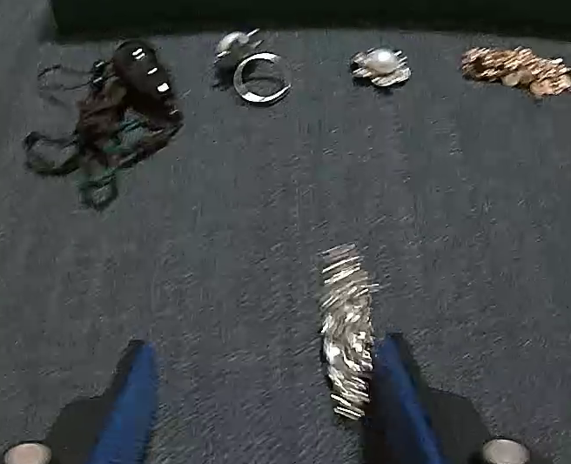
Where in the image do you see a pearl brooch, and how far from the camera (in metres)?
(381, 66), 0.183 metres

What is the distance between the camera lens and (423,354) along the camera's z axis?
13.1 centimetres

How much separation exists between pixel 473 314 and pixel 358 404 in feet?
0.13

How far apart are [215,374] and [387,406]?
0.144 feet

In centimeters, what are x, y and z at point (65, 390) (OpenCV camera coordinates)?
(-5.5, 4.0, 12.2)

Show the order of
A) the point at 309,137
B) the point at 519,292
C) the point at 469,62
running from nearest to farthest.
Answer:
the point at 519,292
the point at 309,137
the point at 469,62

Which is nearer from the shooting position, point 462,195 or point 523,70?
point 462,195

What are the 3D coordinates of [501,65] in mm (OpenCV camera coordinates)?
(85, -64, 190)

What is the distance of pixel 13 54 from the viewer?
0.19 metres

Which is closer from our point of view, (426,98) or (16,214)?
(16,214)

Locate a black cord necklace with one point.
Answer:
(104, 124)

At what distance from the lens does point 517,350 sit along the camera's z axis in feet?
0.43

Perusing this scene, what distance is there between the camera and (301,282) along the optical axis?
0.465ft

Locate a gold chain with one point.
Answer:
[529, 72]

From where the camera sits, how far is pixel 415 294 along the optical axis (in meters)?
0.14

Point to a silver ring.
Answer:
[255, 72]

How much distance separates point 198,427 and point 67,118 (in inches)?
4.54

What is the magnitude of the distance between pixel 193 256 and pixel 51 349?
0.05 metres

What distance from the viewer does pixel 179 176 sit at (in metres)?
0.16

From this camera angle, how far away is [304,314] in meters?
0.14

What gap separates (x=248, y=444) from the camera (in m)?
0.12

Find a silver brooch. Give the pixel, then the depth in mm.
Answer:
(347, 325), 134 mm
